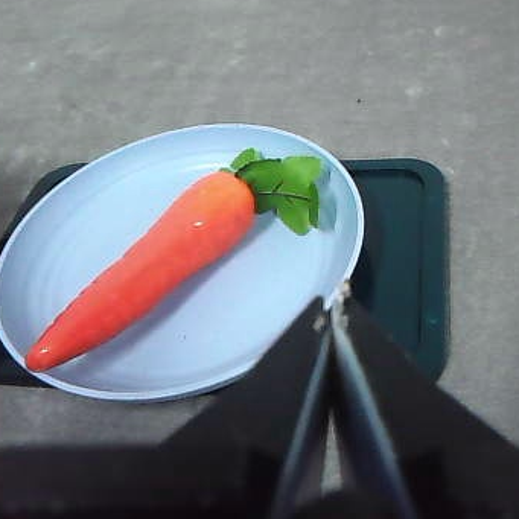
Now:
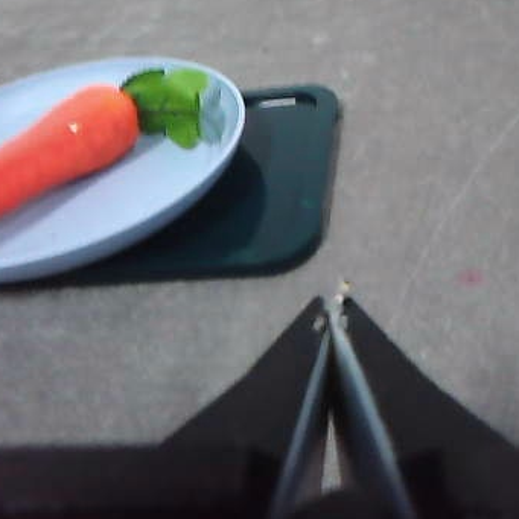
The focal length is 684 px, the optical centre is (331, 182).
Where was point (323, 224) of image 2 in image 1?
[446, 341]
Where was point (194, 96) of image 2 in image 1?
[308, 183]
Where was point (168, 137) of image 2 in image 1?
[279, 218]
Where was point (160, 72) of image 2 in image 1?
[276, 159]
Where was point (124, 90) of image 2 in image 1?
[240, 176]
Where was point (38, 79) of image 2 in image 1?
[146, 146]
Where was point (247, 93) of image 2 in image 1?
[350, 165]
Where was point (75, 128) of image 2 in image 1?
[200, 225]
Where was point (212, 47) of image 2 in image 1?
[303, 93]
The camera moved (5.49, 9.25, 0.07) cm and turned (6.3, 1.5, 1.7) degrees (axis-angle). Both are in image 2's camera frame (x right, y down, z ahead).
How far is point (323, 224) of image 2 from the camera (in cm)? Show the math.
Same point in image 1: (446, 341)
Lens distortion: small
Corrected for the turn = (446, 341) rotated by (-6.3, -1.5, -1.7) degrees = (437, 418)
Shift in y = 418 - 224 = 194 px
Pixels from centre = 418 - 182 = 236 px
Depth = (focal length × move down - pixels from centre × move ahead) / shift = (684 × 9.25 - 236 × 0.07) / 194 = (6327 - 16.52) / 194 = 6310.48 / 194 = 32.5 cm
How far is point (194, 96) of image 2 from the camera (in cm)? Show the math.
Same point in image 1: (308, 183)
Lens distortion: small
Corrected for the turn = (308, 183) rotated by (-6.3, -1.5, -1.7) degrees = (291, 260)
Shift in y = 260 - 96 = 164 px
Pixels from centre = 260 - 182 = 78 px
Depth = (focal length × move down - pixels from centre × move ahead) / shift = (684 × 9.25 - 78 × 0.07) / 164 = (6327 - 5.46) / 164 = 6321.54 / 164 = 38.5 cm
